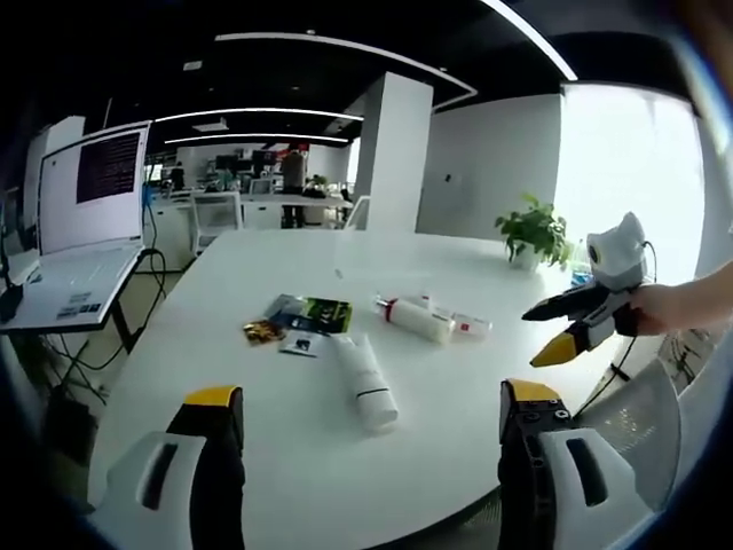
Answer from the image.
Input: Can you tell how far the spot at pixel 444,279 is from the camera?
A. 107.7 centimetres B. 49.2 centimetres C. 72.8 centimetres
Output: C. 72.8 centimetres
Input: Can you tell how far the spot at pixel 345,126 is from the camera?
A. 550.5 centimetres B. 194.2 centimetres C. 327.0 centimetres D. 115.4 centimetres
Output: A. 550.5 centimetres
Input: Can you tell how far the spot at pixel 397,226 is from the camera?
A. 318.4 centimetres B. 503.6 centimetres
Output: A. 318.4 centimetres
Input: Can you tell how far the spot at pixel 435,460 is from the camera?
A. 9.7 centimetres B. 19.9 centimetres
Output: B. 19.9 centimetres
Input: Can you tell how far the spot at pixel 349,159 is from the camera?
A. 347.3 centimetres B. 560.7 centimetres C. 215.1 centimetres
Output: B. 560.7 centimetres
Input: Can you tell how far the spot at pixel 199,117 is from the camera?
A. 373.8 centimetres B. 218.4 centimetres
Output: A. 373.8 centimetres
